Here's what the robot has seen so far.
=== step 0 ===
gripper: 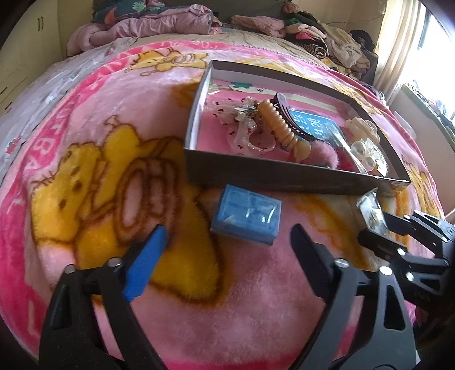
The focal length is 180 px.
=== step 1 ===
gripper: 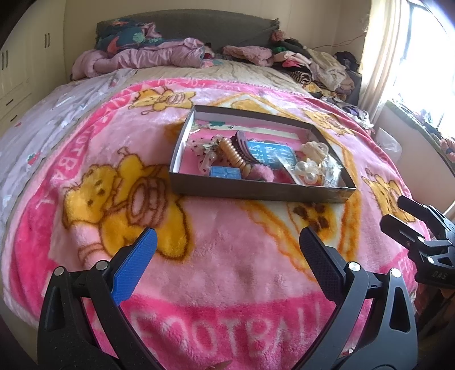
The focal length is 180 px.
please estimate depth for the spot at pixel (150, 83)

about 53.2 cm

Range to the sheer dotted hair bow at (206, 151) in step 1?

about 27.1 cm

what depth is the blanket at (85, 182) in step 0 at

about 12.5 cm

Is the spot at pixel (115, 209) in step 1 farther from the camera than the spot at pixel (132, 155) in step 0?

yes

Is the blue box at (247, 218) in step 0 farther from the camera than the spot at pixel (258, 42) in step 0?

no

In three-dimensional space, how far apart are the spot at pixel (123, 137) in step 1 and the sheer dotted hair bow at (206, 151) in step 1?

about 19.2 cm

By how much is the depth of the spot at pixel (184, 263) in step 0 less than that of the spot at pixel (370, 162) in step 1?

28.8 cm

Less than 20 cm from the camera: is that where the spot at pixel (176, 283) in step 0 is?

yes

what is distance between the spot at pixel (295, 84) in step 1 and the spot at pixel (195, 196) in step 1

about 111.3 cm

